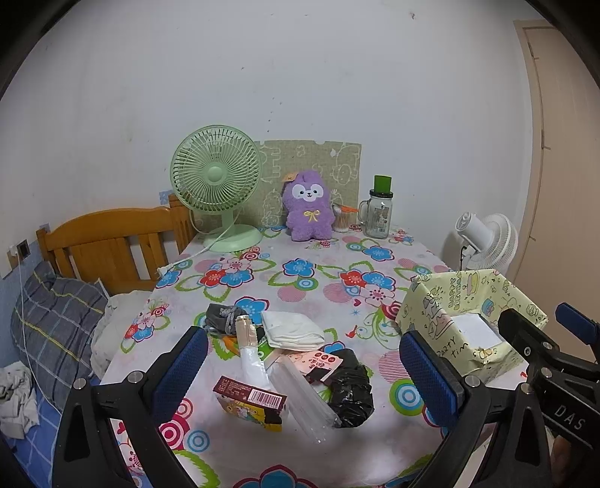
The green lid at 382,184 is the target; the vertical direction the folded white cloth at 293,330 needs to travel in the image is up.
Pushing the pink packet at 319,362 to the green lid at 382,184 moves it, in depth from the camera, farther
Toward the green lid at 382,184, the small printed carton at 249,404 must move in the image in this vertical direction: up.
toward the green desk fan at 216,180, the camera-relative depth direction for the small printed carton at 249,404: farther
Camera depth of the purple plush toy at 308,207 relative to the black plastic bag at 351,390: farther.
The depth of the grey pouch at 223,317 relative to the small printed carton at 249,404, from the camera's perspective: farther.
